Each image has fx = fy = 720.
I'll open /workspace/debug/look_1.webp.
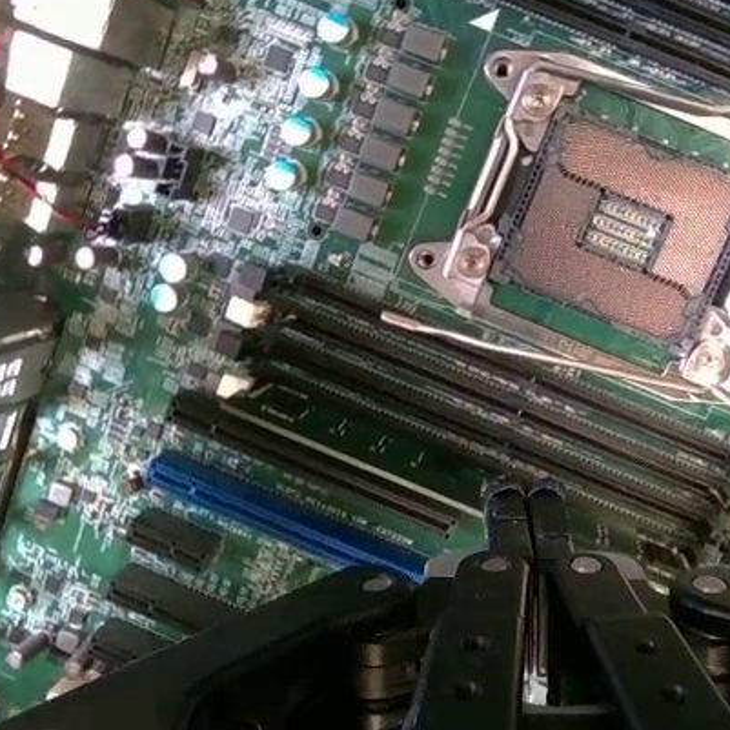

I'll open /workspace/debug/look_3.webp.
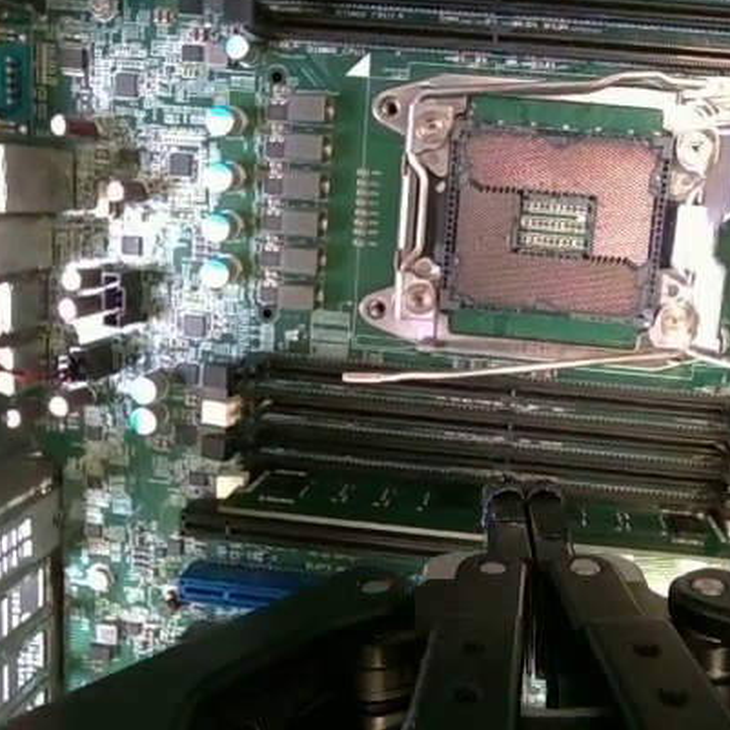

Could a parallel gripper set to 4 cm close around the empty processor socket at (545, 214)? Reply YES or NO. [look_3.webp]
NO
